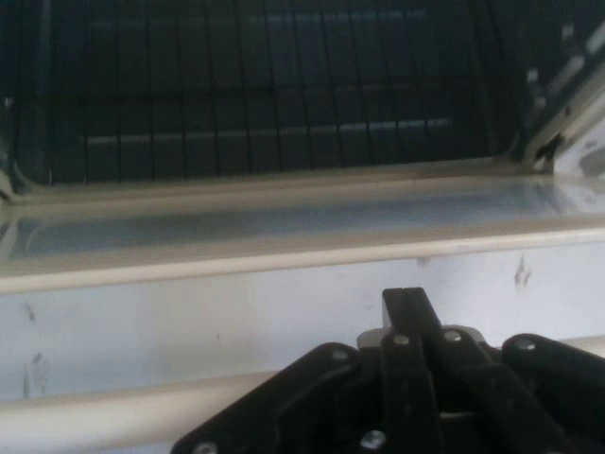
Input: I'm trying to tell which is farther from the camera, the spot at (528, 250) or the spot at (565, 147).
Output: Between the spot at (528, 250) and the spot at (565, 147), the more distant from the lens is the spot at (528, 250).
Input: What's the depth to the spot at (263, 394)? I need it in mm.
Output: The spot at (263, 394) has a depth from the camera of 116 mm.
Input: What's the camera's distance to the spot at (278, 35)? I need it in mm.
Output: The range from the camera to the spot at (278, 35) is 503 mm.
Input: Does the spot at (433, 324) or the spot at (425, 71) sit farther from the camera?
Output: Comparing the spot at (425, 71) and the spot at (433, 324), the more distant object is the spot at (425, 71).
